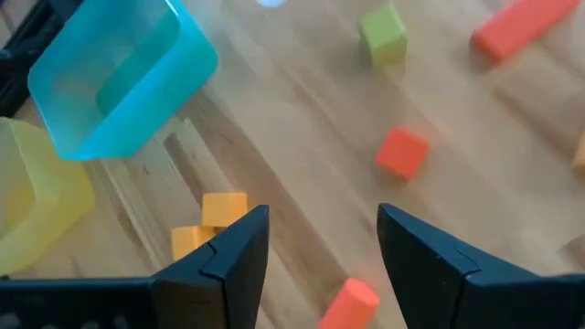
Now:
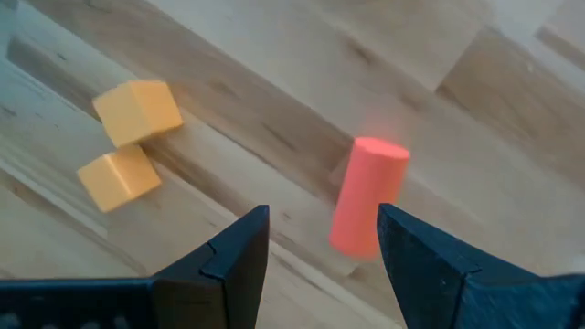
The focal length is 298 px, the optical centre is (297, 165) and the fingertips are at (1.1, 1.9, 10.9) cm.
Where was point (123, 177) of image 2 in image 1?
[198, 245]
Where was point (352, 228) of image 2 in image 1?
out of view
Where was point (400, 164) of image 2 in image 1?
[370, 310]
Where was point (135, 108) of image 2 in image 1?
[226, 209]
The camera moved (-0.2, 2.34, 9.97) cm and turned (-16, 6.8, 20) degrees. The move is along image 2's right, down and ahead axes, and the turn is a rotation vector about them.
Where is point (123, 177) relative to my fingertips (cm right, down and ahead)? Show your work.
Match in image 1: (198, 245)
Lens distortion: small
Without the rotation = (198, 245) rotated by (16, -6.8, -20) degrees = (183, 198)
Parallax in x = 183 - 123 = 60 px
Pixels from centre = 183 - 297 = -114 px
Depth = (focal length × move right - pixels from centre × move ahead) / parallax = (298 × (-0.2) - (-114) × 9.97) / 60 = (-59.6 - (-1136.58)) / 60 = 1076.98 / 60 = 17.9 cm
Right of the camera = (x - centre x) × depth / focal length = (123 - 297) × 17.9 / 298 = -10.5 cm
Down from the camera = (y - centre y) × depth / focal length = (177 - 165) × 17.9 / 298 = 0.7 cm
Offset = (right, down, depth) - fingertips = (-10.5, 0.7, 17.9) - (1.1, 1.9, 10.9) = (-11.6, -1.2, 7.0) cm
Between the fingers? no
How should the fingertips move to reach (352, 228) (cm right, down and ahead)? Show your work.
Match in image 1: out of view, so can't triangulate
Depth ≈ 16.1 cm
Right of the camera = (x - centre x) × depth / focal length = (352 - 297) × 16.1 / 298 = 3.0 cm
Down from the camera = (y - centre y) × depth / focal length = (228 - 165) × 16.1 / 298 = 3.4 cm
Offset = (right, down, depth) - fingertips = (3.0, 3.4, 16.1) - (1.1, 1.9, 10.9) = (1.9, 1.5, 5.2) cm
Between the fingers? no
